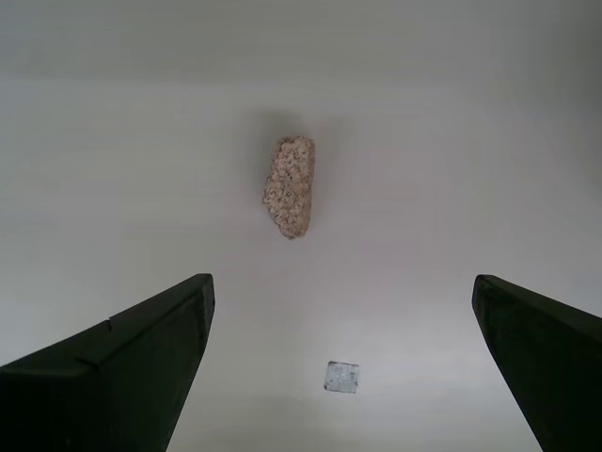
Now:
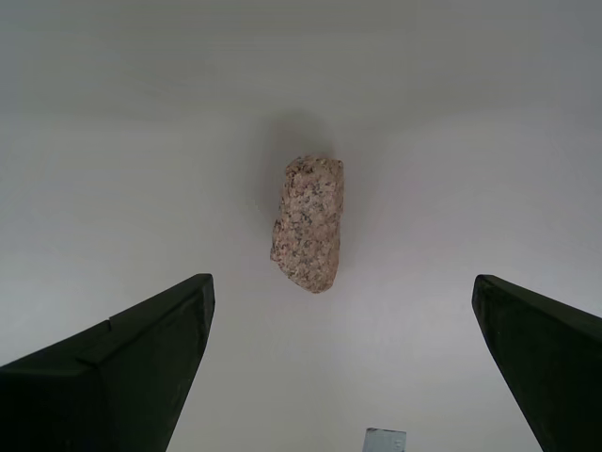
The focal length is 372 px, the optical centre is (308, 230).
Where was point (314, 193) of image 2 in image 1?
[294, 158]
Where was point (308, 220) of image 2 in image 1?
[290, 177]
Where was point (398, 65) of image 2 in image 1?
[354, 83]
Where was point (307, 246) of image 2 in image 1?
[288, 196]
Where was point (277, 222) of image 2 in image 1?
[269, 176]
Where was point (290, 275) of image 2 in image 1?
[275, 216]
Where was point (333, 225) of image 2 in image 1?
[306, 185]
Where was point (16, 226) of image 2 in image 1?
[62, 186]
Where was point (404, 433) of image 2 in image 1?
[358, 366]
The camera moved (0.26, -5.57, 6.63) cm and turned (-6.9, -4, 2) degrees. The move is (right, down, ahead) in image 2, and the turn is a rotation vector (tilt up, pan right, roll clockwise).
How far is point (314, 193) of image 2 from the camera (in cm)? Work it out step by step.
Same point in image 1: (294, 158)
Lens distortion: small
With the camera's turn undone = (294, 158) rotated by (6.9, 4, -2) degrees = (317, 110)
Parallax in y = 110 - 193 = -83 px
Pixels from centre = 110 - 230 = -120 px
Depth = (focal length * move down - pixels from centre * move ahead) / parallax = (372 * (-5.57) - (-120) * 6.63) / (-83) = (-2072.04 - (-795.6)) / (-83) = -1276.44 / (-83) = 15.4 cm
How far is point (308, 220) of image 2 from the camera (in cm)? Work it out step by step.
Same point in image 1: (290, 177)
Lens distortion: small
With the camera's turn undone = (290, 177) rotated by (6.9, 4, -2) degrees = (313, 131)
Parallax in y = 131 - 220 = -89 px
Pixels from centre = 131 - 230 = -99 px
Depth = (focal length * move down - pixels from centre * move ahead) / parallax = (372 * (-5.57) - (-99) * 6.63) / (-89) = (-2072.04 - (-656.37)) / (-89) = -1415.67 / (-89) = 15.9 cm
